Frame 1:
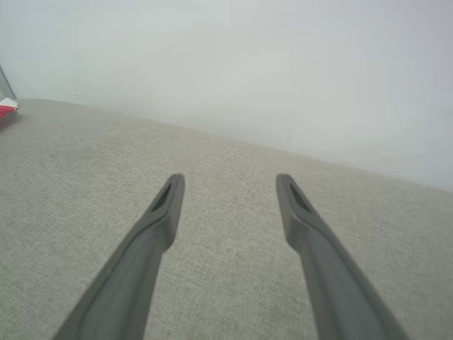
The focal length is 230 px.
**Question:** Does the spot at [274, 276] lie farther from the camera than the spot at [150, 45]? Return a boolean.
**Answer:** False

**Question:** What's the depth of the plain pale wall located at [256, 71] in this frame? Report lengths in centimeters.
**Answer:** About 46 centimetres.

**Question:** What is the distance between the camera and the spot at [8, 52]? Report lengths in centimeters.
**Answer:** About 70 centimetres.

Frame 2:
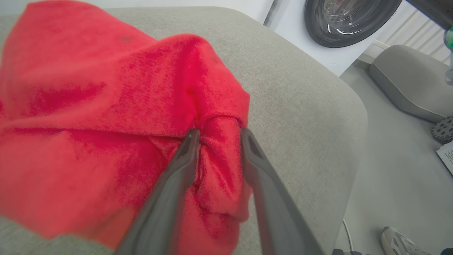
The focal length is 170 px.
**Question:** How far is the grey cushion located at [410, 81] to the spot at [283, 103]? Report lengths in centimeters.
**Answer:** About 171 centimetres.

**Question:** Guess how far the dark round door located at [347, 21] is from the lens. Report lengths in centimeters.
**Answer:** About 77 centimetres.

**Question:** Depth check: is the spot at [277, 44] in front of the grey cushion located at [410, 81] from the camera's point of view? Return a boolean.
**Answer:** True

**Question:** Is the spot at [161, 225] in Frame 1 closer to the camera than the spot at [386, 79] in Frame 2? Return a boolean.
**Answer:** True

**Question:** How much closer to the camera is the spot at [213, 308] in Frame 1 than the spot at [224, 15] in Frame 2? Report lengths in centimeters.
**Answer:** 27 centimetres.

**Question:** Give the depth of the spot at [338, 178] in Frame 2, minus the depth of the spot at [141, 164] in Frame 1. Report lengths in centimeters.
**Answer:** -8 centimetres.

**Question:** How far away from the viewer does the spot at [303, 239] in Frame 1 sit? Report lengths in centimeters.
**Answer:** About 8 centimetres.

